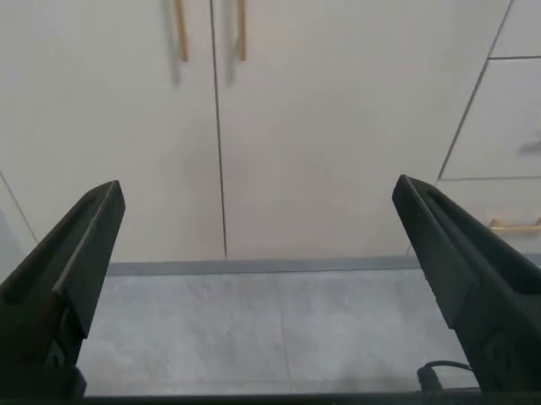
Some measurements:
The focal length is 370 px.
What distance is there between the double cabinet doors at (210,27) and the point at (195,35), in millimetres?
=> Looks like 22 millimetres.
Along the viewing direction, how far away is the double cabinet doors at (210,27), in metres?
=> 0.470 metres.
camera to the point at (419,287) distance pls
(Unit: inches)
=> Around 34.1 inches.
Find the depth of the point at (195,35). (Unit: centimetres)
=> 47.4 centimetres, roughly.
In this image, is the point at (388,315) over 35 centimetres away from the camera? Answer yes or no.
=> Yes
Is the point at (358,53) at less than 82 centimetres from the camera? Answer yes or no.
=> Yes
